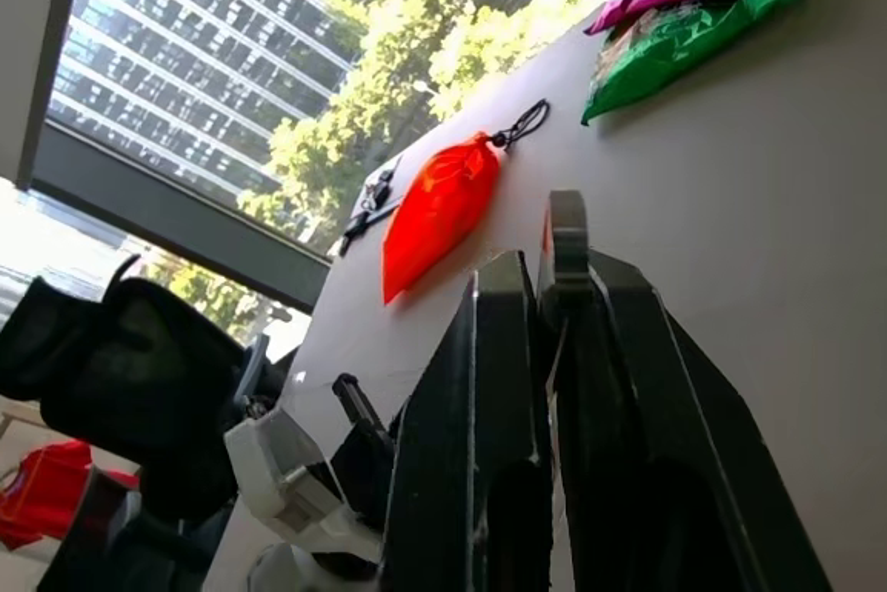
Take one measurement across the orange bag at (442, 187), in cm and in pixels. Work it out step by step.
Actual span ≈ 8.1 cm
Edges: (419, 172), (483, 213)
Apparent span = √((483 − 419)² + (213 − 172)²) = 76 px
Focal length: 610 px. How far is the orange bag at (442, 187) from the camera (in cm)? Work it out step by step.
Depth = focal length × actual span ÷ apparent span = 610 × 8.1 ÷ 76 = 65.0 cm
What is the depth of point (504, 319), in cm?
7.5
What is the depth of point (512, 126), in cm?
66.3
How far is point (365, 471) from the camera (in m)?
0.287
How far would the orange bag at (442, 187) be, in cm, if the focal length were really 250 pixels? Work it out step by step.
Depth = focal length × actual span ÷ apparent span = 250 × 8.1 ÷ 76 = 26.6 cm
